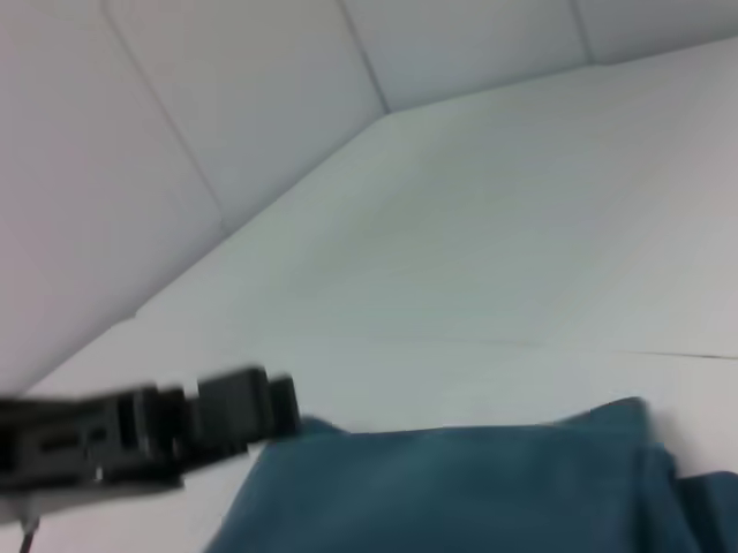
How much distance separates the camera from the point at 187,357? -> Around 72.1 cm.
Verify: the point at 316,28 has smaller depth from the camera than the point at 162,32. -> no
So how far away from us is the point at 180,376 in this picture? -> About 68.9 cm from the camera.
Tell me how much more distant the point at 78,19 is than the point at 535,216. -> The point at 78,19 is 22.9 cm farther back.
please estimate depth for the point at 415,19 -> About 110.5 cm.
